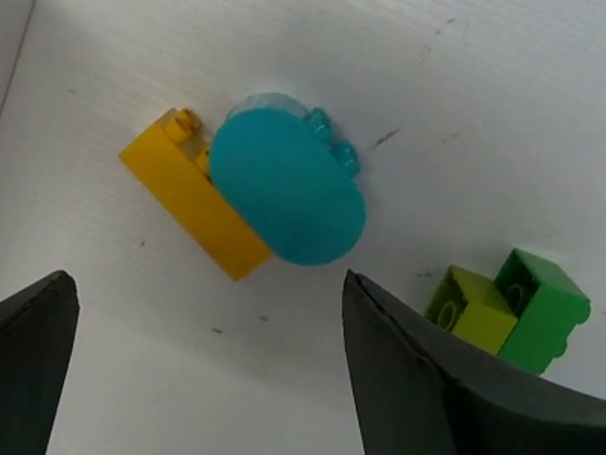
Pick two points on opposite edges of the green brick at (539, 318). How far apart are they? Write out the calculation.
Real size ≈ 2.9 cm
Edge pixels: (499, 291), (567, 337)
Apparent size = √((567 − 499)² + (337 − 291)²) = 82 px
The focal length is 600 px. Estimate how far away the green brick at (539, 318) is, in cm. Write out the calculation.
Depth = focal length × real size ÷ apparent size = 600 × 2.9 ÷ 82 = 21.2 cm
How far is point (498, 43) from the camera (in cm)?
21.2
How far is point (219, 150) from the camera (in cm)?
20.6
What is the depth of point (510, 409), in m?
0.067
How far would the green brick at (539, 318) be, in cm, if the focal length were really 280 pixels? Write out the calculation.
Depth = focal length × real size ÷ apparent size = 280 × 2.9 ÷ 82 = 9.9 cm
